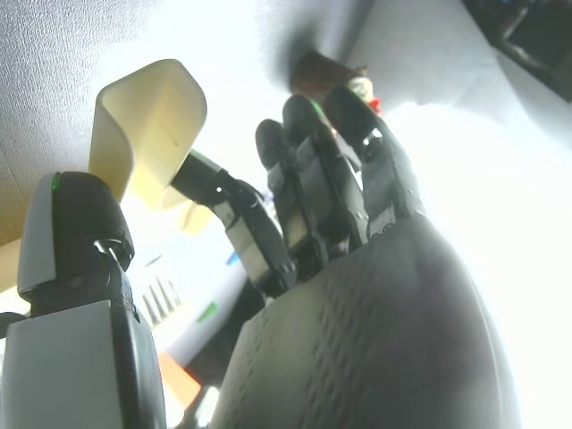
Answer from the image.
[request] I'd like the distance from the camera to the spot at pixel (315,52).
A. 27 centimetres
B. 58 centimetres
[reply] A
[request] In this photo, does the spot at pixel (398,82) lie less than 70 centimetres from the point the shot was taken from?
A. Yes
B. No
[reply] A
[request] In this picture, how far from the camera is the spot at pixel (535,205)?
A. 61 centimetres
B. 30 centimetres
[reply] B
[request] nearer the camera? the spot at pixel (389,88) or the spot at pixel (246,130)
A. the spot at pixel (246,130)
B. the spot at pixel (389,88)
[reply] A
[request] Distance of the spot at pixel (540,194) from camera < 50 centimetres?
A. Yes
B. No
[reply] A
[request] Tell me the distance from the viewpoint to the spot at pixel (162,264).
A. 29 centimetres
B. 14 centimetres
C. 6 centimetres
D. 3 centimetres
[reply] A
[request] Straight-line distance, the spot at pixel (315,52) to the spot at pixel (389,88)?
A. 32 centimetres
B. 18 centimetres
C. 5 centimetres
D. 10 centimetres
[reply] D
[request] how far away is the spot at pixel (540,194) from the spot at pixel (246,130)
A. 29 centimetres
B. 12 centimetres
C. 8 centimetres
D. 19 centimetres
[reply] A
